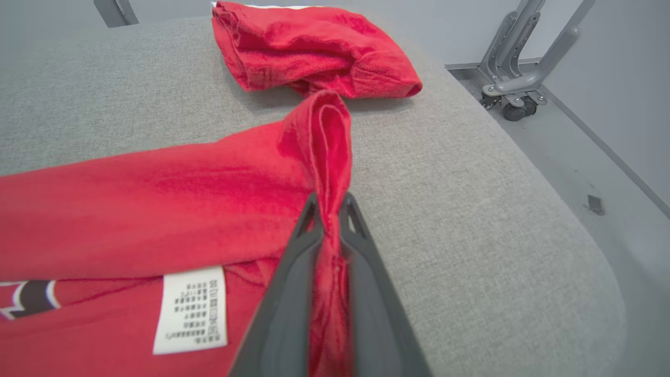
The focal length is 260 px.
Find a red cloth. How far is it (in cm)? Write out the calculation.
Pixel: (315, 48)
Opposite edges: (219, 45), (406, 56)
Size in pixels = √((406 − 219)² + (56 − 45)²) = 187 px
Actual size ≈ 13.7 cm
Depth = focal length × actual size / size in pixels = 260 × 13.7 / 187 = 19.0 cm
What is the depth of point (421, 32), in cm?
69.4
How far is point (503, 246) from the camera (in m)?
0.15
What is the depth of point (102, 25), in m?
0.50
